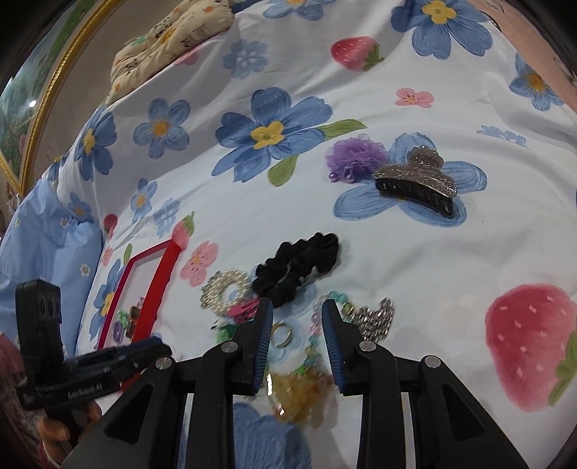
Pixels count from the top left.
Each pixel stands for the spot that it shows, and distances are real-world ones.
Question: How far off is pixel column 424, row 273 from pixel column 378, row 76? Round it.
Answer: 44 cm

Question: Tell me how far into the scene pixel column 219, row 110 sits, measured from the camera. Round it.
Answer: It's roughly 44 cm from the lens.

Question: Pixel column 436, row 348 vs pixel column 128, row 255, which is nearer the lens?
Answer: Pixel column 436, row 348 is closer.

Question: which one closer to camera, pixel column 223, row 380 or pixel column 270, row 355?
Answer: The nearer one is pixel column 223, row 380.

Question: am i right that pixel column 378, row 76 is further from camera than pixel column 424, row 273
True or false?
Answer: true

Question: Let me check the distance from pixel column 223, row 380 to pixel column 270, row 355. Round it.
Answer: They're about 13 cm apart.

